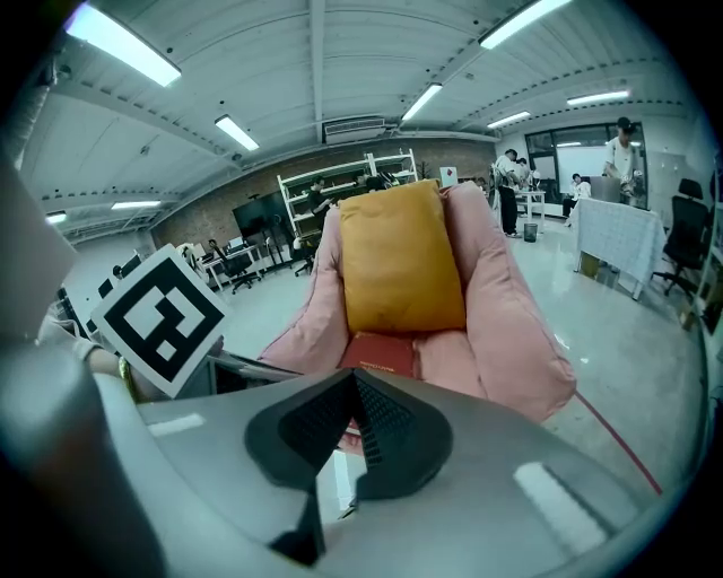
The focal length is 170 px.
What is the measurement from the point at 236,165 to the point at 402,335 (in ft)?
15.79

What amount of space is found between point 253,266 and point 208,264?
116.1 cm

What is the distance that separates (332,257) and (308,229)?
11.590 ft

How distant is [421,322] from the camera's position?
1.526 feet

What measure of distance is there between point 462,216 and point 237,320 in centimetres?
266.6

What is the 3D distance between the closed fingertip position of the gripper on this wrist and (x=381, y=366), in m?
0.33

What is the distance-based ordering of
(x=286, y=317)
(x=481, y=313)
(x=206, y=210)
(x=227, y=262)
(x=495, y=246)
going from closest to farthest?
(x=481, y=313) < (x=495, y=246) < (x=286, y=317) < (x=227, y=262) < (x=206, y=210)

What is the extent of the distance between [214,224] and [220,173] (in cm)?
135.5

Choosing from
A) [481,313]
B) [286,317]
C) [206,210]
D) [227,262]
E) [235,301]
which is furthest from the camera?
[206,210]

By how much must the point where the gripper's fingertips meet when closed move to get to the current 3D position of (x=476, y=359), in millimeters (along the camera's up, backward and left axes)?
(-123, -230, -284)

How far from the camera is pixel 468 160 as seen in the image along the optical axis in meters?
3.75

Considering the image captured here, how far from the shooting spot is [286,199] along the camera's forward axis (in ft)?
10.71

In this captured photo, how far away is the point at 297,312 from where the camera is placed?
1.597 feet

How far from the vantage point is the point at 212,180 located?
3175mm

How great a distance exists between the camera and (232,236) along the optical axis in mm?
3829

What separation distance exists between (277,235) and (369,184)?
2.43 meters

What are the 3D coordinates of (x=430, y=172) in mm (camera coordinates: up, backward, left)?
(2978, -3806, -1901)

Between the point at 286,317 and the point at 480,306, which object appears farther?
the point at 286,317

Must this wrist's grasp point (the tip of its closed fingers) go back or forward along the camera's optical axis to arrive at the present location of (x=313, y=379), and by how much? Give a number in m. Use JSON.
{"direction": "back", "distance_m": 0.025}

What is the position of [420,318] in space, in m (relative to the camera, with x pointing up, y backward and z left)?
(-0.096, -0.462, -0.176)

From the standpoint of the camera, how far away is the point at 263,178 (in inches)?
137.21

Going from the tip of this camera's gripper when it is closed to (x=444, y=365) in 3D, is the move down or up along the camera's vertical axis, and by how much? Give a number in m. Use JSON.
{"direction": "down", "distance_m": 0.154}

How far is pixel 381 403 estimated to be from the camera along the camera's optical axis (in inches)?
2.79

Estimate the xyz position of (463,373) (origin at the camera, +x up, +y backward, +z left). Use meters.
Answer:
(-0.206, -0.336, -0.246)

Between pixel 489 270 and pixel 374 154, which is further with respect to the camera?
pixel 374 154

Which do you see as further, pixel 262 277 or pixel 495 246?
pixel 262 277

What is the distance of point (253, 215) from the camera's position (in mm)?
3356
